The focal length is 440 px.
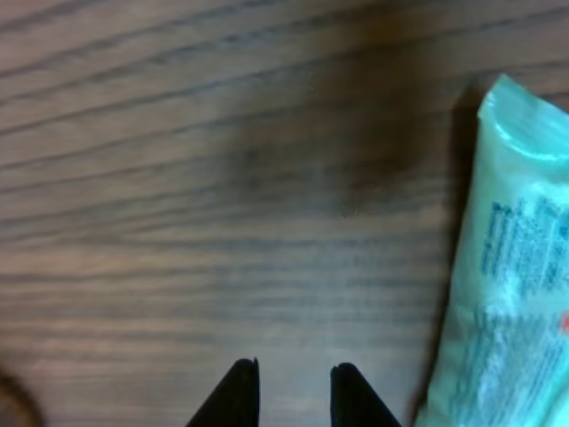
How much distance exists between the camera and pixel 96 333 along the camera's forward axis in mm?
145

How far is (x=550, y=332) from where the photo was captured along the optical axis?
115mm

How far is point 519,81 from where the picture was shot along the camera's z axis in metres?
0.099

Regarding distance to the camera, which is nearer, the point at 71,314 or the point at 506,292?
the point at 506,292

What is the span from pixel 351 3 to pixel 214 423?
0.087 meters

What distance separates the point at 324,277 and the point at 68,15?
9.2 centimetres

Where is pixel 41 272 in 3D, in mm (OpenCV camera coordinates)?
(-74, 18, 137)

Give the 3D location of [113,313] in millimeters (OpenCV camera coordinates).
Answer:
(-54, 32, 141)

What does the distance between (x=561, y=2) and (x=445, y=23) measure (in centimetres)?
2.4

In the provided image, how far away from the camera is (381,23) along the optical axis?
0.098 m

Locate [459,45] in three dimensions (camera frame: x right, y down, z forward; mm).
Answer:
(39, -37, 98)

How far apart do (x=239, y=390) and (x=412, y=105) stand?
0.241 ft

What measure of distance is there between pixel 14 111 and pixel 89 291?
0.183 ft

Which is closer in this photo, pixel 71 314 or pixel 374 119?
pixel 374 119

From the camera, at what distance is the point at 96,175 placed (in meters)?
0.121

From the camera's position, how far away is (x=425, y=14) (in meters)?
0.096

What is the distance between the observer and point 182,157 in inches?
4.58

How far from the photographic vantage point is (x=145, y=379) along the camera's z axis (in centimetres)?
15.2

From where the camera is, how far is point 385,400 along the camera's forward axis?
0.472ft

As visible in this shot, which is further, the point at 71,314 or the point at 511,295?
the point at 71,314

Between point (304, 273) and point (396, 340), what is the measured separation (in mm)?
36
